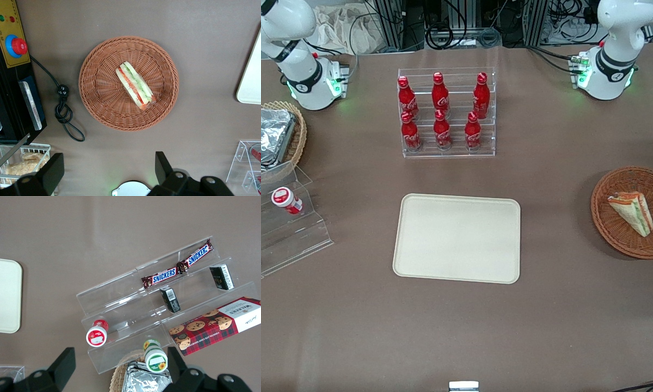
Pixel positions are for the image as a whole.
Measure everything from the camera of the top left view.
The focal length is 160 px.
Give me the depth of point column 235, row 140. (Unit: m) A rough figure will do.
Estimated at 0.60 m.
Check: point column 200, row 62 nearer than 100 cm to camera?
yes
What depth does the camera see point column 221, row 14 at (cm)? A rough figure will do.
44 cm.
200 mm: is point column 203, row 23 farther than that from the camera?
yes
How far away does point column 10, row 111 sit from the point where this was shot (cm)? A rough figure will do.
Looks like 41 cm.
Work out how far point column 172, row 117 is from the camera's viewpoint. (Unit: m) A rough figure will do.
Roughly 0.56 m.
